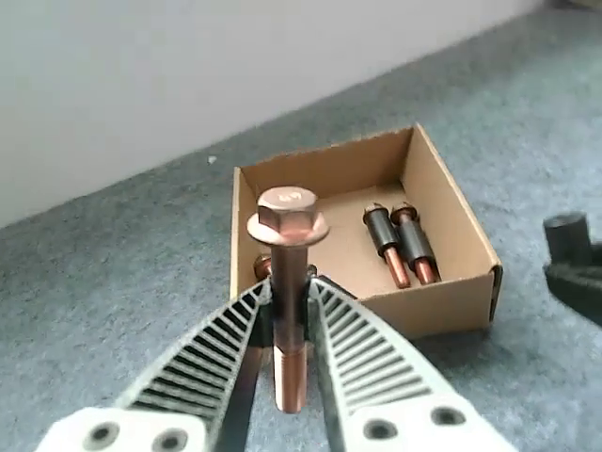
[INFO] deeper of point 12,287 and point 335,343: point 12,287
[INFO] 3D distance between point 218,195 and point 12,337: 21 cm
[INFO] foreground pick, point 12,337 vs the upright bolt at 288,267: the upright bolt at 288,267
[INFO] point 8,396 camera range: 30 cm
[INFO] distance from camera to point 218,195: 42 cm
